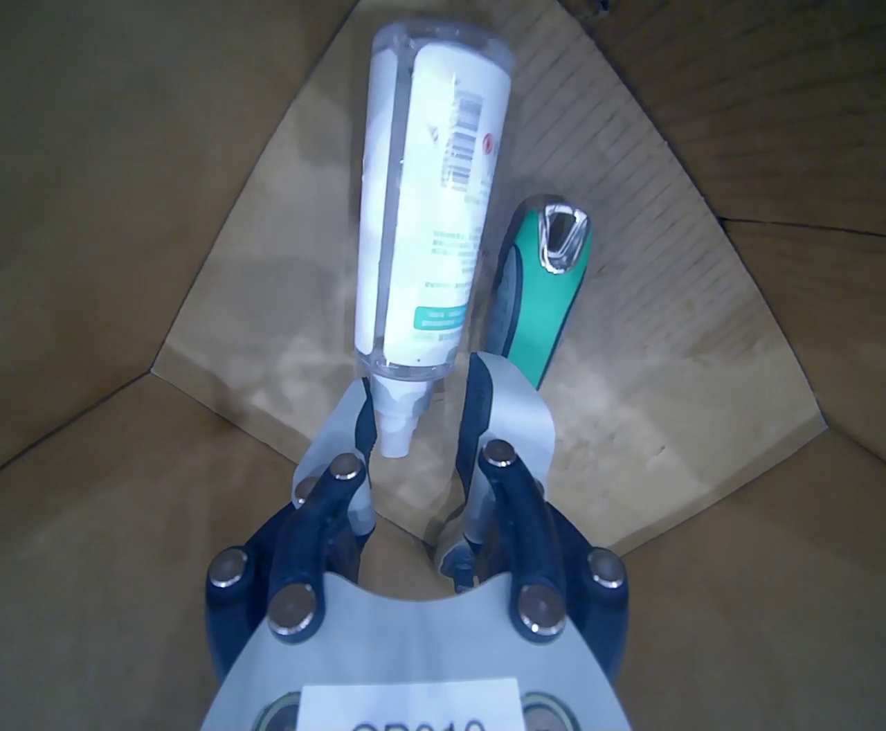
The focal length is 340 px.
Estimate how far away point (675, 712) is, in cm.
14.4
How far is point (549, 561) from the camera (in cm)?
6.5
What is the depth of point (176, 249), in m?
0.114
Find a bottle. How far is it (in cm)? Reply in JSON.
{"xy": [438, 79], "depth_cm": 7.9}
